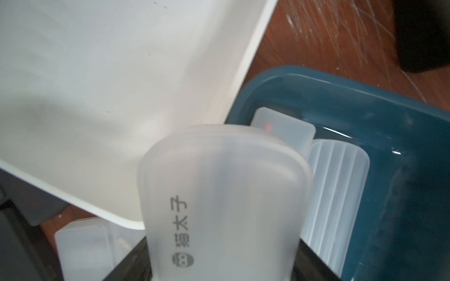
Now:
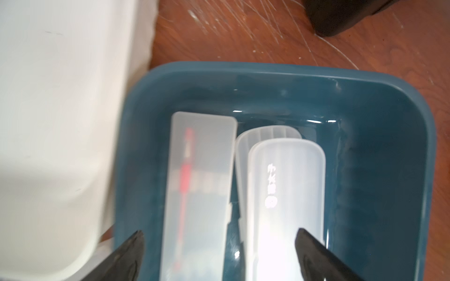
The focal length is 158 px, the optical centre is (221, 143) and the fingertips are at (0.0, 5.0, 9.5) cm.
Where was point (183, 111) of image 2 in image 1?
[268, 108]
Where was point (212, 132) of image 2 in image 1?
[290, 133]
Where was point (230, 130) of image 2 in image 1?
[307, 135]
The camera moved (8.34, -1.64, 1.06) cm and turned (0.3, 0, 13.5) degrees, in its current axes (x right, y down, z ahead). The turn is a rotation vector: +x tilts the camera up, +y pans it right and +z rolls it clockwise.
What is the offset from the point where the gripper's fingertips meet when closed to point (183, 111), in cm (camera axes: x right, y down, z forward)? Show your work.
In image 1: (268, 108)
Lens distortion: small
Without the rotation = (268, 108) rotated by (-0.3, 0, -13.5) degrees = (259, 99)
Shift in x = 259 - 183 = 76 px
Pixels from centre = 259 - 221 = 38 px
Depth = (focal length * move right - pixels from centre * move ahead) / shift = (158 * 8.34 - 38 * 1.06) / 76 = (1317.72 - 40.28) / 76 = 1277.44 / 76 = 16.8 cm
Right of the camera ≈ -4.0 cm
Down from the camera ≈ -3.2 cm
Offset = (right, down, depth) - fingertips = (-4.0, -3.2, 16.8) - (0.0, 5.0, 9.5) = (-4.0, -8.2, 7.3) cm
Between the fingers? no
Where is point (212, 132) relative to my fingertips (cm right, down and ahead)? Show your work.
In image 1: (290, 133)
Lens distortion: small
Without the rotation = (290, 133) rotated by (-0.3, 0, -13.5) degrees = (286, 118)
Shift in x = 286 - 212 = 74 px
Pixels from centre = 286 - 221 = 65 px
Depth = (focal length * move right - pixels from centre * move ahead) / shift = (158 * 8.34 - 65 * 1.06) / 74 = (1317.72 - 68.9) / 74 = 1248.82 / 74 = 16.9 cm
Right of the camera ≈ -1.0 cm
Down from the camera ≈ -1.0 cm
Offset = (right, down, depth) - fingertips = (-1.0, -1.0, 16.9) - (0.0, 5.0, 9.5) = (-1.0, -6.0, 7.4) cm
Between the fingers? no
